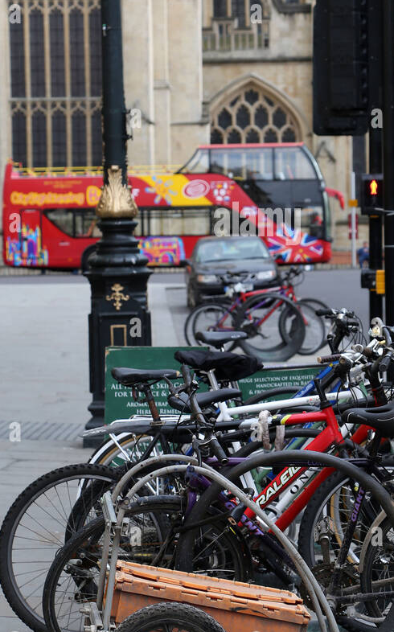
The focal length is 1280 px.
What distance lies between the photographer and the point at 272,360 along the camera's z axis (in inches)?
547

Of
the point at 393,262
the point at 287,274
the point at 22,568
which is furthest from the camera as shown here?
the point at 287,274

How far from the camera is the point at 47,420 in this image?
9770 millimetres

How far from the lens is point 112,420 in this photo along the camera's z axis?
619 cm

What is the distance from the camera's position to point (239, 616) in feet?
12.8

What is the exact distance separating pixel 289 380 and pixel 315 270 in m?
33.7

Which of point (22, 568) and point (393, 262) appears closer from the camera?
point (22, 568)

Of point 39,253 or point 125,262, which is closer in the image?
point 125,262

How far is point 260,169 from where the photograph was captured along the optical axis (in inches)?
1408

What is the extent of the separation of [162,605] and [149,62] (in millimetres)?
37097

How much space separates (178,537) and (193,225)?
3181 centimetres

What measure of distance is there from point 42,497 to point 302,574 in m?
1.09

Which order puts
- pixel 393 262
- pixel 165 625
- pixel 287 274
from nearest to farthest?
pixel 165 625, pixel 393 262, pixel 287 274

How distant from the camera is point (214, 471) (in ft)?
13.6

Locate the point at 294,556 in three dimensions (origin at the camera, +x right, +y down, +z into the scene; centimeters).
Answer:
(31, 75, 403)

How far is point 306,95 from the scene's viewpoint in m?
44.4

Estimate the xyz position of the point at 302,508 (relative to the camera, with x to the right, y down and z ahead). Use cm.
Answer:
(36, 65, 434)

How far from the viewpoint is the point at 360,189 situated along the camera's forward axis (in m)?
7.12

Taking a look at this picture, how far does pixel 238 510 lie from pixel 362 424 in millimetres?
529

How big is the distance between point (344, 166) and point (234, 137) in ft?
13.6

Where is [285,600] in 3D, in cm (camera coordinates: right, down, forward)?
(27, 87, 397)

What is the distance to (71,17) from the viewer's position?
138ft

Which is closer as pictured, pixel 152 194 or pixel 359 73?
pixel 359 73
